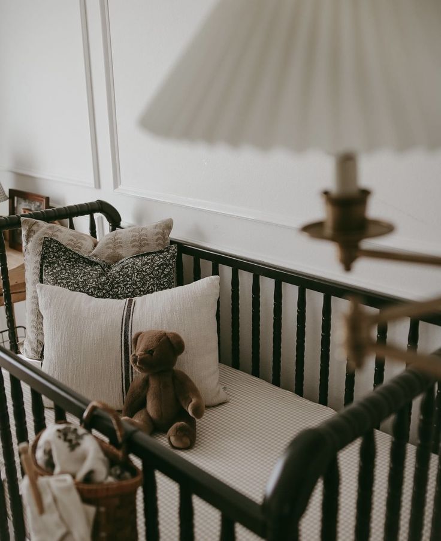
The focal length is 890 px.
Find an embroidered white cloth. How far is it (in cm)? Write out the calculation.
Pixel: (72, 453)
Opposite edges: (40, 437), (108, 471)
Span in the image = √((108 - 40)² + (471 - 437)²) = 76 px
True span ≈ 14.6 cm
Distance from the camera = focal length · true span / span in the image = 890 · 14.6 / 76 = 171.0 cm
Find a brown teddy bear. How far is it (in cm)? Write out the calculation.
Pixel: (163, 389)
Opposite edges: (147, 331), (177, 448)
Span in the image = √((177 - 147)² + (448 - 331)²) = 121 px
True span ≈ 30.9 cm
Distance from the camera = focal length · true span / span in the image = 890 · 30.9 / 121 = 227.3 cm
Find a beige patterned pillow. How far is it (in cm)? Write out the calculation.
Pixel: (82, 247)
Opposite edges: (26, 292), (169, 218)
Span in the image = √((169 - 26)² + (292 - 218)²) = 161 px
True span ≈ 49.5 cm
Distance from the camera = focal length · true span / span in the image = 890 · 49.5 / 161 = 273.6 cm
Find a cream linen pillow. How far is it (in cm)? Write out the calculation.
Pixel: (112, 330)
Opposite edges: (45, 341), (216, 334)
Span in the image = √((216 - 45)² + (341 - 334)²) = 171 px
True span ≈ 46.0 cm
Distance from the camera = focal length · true span / span in the image = 890 · 46.0 / 171 = 239.4 cm
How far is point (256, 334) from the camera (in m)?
2.638
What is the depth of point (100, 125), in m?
3.096
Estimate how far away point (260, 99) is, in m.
1.153
